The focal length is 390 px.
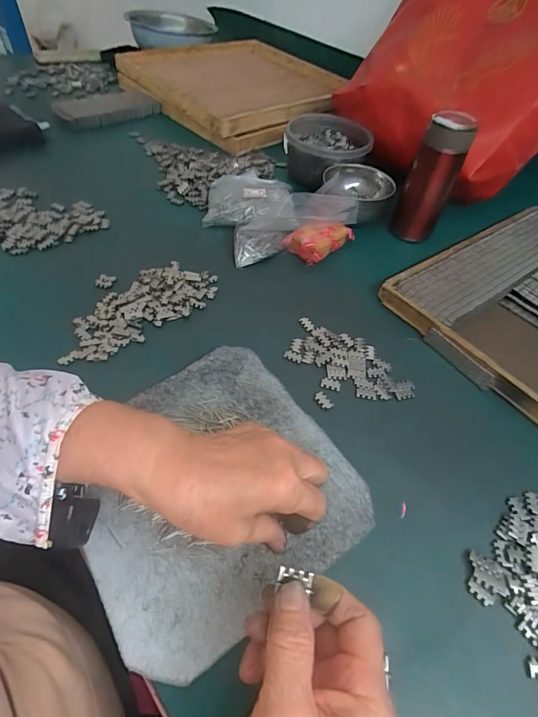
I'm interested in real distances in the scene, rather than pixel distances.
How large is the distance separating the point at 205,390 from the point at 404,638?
0.825ft

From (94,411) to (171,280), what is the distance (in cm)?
26.0

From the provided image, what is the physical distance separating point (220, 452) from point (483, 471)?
25.6 centimetres

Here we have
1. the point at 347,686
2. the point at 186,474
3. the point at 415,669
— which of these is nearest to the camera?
the point at 347,686

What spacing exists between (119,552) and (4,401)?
0.434 ft

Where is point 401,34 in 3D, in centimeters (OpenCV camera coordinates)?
(21.4, -52.5, 62.3)

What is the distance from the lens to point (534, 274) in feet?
1.723

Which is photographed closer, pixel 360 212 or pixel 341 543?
pixel 341 543

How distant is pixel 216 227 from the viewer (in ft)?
1.893

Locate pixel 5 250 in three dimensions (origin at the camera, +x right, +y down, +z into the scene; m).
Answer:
(-0.338, -0.139, 0.495)

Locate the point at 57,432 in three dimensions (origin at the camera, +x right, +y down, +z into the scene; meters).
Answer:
(-0.130, 0.046, 0.236)

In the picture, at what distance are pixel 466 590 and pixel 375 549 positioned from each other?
7.2 cm

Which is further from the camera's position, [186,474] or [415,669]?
[415,669]

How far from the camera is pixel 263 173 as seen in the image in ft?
2.199

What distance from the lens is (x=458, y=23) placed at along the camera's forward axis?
1.921ft

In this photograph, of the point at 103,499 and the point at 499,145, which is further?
the point at 499,145

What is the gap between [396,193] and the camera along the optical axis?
0.567 metres

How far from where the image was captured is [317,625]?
22.3cm

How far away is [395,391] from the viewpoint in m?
0.401

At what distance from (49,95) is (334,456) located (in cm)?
99.4

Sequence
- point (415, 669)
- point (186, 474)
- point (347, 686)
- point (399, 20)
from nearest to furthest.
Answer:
point (347, 686) → point (186, 474) → point (415, 669) → point (399, 20)

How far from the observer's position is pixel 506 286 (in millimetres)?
508

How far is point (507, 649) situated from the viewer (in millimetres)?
270
